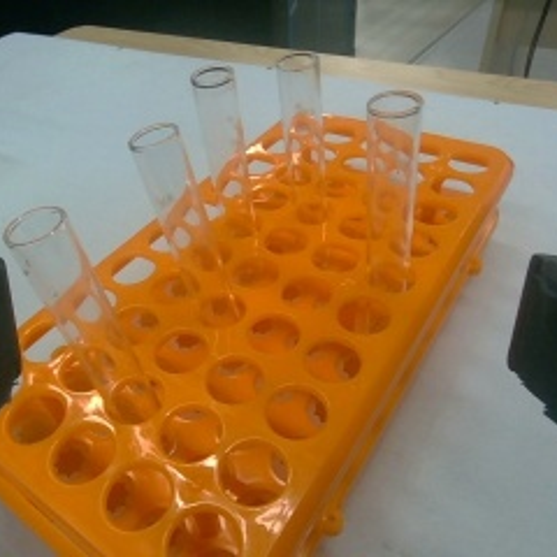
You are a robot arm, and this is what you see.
1. For the test tube at (393, 105) to reach the location of the orange rack at (219, 481), what distances along the camera's left/right, up/down and forward/back are needed?
A) 49mm left / 103mm down / 7mm back B) 49mm right / 103mm down / 7mm back C) 49mm right / 103mm up / 7mm back D) 49mm left / 103mm up / 7mm back
A) 49mm left / 103mm down / 7mm back
2. Fingers open to 30mm. Is the test tube narrow enough for them?
A) Yes B) No
A) Yes
